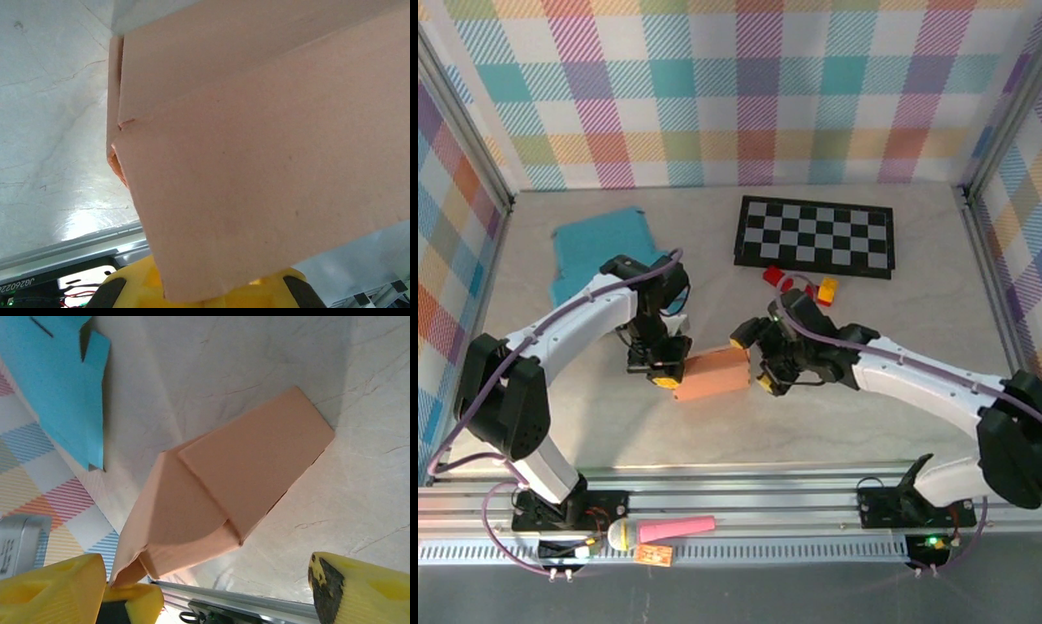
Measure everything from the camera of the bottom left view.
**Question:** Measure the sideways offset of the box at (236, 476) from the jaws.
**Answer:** My estimate is 0.5 inches to the right.

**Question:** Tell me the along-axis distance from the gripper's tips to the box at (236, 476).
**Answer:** Around 1.1 inches to go.

